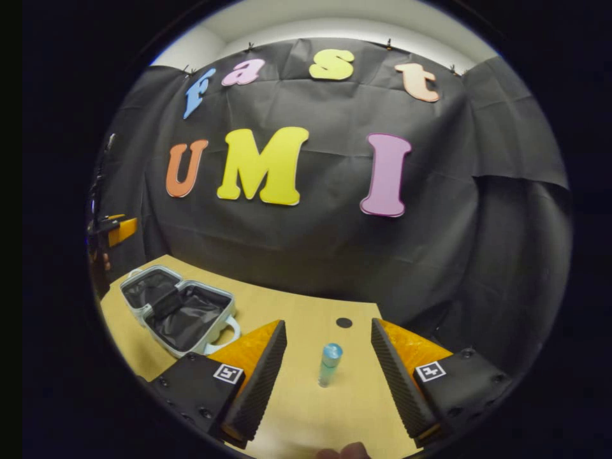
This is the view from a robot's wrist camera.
Question: Could you estimate how far the suitcase at (x=179, y=310) is from the camera? (in centimeters)
Answer: 50.1 centimeters

Question: What's the depth of the bottle at (x=329, y=364) in this frame? (in centimeters)
Answer: 26.7 centimeters

Question: Checking: how far is the spot at (x=389, y=236) from my camera right now? (in centimeters)
Answer: 63.9 centimeters

